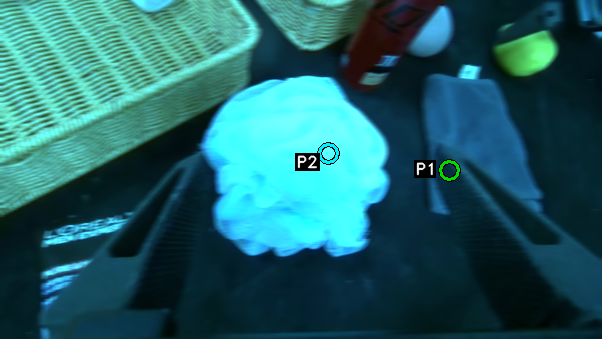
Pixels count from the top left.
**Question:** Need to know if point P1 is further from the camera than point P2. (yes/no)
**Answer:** No

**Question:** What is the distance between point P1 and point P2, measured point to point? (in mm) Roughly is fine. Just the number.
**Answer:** 94

